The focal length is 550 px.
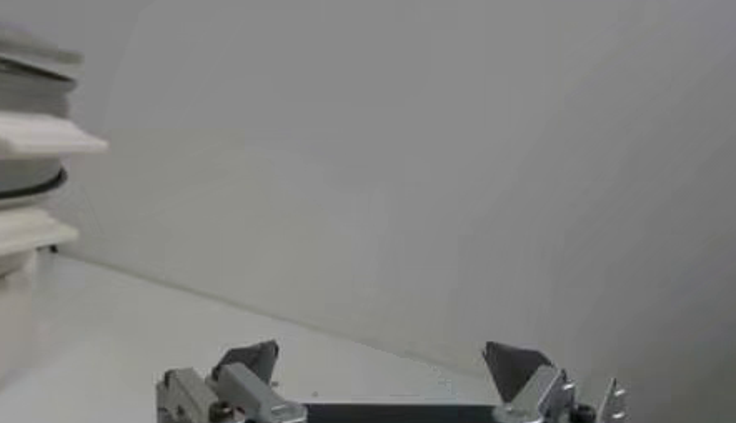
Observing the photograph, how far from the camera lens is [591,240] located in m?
0.594

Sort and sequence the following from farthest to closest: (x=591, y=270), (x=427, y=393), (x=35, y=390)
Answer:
(x=591, y=270), (x=427, y=393), (x=35, y=390)

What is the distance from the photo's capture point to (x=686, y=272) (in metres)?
0.590

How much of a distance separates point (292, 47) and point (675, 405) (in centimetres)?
58.6

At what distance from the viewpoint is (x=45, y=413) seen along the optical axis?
14.47 inches

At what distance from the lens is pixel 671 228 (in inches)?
23.00

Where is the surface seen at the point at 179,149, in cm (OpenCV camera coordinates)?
(-21.9, -7.2, 62.8)

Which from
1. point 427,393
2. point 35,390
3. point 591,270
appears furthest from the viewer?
point 591,270

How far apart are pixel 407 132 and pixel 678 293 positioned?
0.343 meters

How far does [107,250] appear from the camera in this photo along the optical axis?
0.653 metres

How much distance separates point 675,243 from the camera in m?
0.586

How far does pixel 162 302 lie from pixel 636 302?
0.524 m

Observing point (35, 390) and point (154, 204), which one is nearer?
point (35, 390)

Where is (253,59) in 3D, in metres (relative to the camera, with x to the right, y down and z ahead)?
(-0.127, -0.168, 0.605)

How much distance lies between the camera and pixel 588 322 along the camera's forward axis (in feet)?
1.994

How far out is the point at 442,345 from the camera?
628 mm

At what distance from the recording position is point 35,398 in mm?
379

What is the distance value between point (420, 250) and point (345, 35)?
248 millimetres

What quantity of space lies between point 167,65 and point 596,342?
0.576m

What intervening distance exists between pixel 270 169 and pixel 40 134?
1.063 feet

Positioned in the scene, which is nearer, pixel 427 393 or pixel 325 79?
pixel 427 393

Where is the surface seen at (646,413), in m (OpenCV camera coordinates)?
(0.317, 0.230, 0.617)

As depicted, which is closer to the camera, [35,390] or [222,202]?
[35,390]
